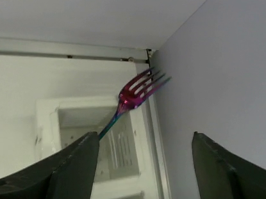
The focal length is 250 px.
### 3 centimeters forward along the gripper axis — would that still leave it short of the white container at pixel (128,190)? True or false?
False.

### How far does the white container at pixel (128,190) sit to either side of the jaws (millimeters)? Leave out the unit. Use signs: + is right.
-16

